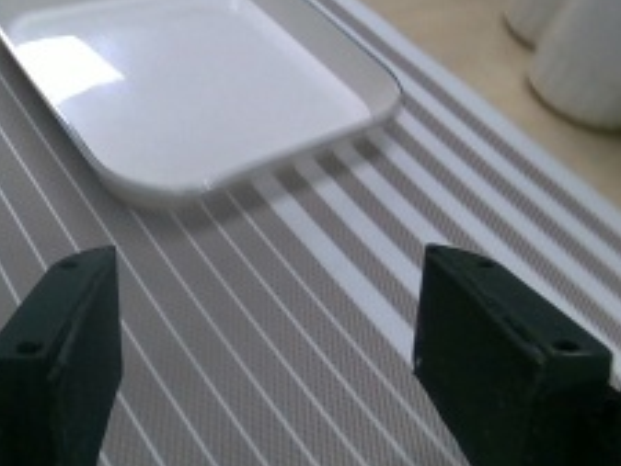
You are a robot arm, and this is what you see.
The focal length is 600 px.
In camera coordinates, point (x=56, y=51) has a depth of 10.2 in.
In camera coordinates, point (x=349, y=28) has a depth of 13.5 in.
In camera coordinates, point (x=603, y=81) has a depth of 12.5 in.
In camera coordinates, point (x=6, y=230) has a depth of 7.6 in.
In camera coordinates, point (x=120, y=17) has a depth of 11.4 in.
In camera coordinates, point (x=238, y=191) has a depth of 9.3 in.
